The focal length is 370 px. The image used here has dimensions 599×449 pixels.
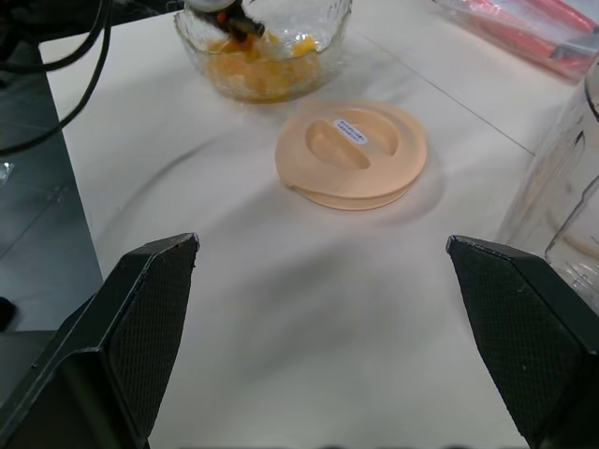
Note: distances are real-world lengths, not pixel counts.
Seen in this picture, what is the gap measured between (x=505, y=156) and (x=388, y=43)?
23.1 cm

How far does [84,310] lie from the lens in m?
0.064

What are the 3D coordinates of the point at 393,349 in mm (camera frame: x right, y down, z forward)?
(61, 76, 225)

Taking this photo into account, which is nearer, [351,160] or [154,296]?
[154,296]

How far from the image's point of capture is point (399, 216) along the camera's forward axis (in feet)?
0.962

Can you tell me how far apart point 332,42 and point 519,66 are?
235mm

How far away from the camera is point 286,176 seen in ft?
1.011

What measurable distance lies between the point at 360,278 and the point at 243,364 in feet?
0.319

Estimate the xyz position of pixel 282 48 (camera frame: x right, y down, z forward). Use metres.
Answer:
(-0.014, -0.210, 0.434)

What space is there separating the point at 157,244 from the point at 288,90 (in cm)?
34.1

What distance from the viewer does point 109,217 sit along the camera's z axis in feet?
0.990

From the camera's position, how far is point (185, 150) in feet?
1.148

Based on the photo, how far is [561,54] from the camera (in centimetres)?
40.9

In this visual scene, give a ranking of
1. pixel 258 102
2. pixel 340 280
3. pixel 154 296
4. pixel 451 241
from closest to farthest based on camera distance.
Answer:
1. pixel 154 296
2. pixel 451 241
3. pixel 340 280
4. pixel 258 102

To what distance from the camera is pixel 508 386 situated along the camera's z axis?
74 mm

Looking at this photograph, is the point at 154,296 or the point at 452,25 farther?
the point at 452,25

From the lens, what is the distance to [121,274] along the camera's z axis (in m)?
0.069

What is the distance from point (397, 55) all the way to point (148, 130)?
12.13 inches

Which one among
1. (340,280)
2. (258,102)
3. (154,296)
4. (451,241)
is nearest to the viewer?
(154,296)

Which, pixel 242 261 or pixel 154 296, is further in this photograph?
pixel 242 261

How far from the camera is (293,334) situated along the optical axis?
0.764 ft

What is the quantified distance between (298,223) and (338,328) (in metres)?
0.092

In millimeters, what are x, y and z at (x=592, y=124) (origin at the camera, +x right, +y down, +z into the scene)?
(97, -32, 118)
